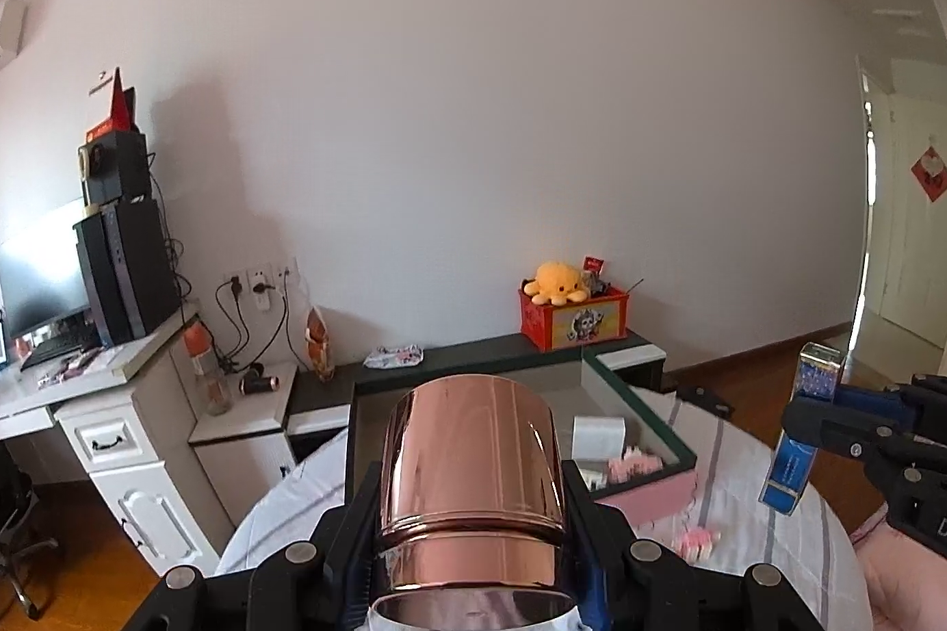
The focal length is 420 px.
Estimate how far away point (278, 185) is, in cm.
112.5
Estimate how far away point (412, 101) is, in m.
1.13
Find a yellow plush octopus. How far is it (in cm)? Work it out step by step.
Position in the image: (555, 283)
Opposite edges: (523, 290), (580, 278)
Span in the image = sqrt((580 - 523)**2 + (290 - 278)**2) = 58 px
Physical span ~ 18.7 cm
Depth = focal length * physical span / span in the image = 420 * 18.7 / 58 = 135.4 cm
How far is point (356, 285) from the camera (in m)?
1.31
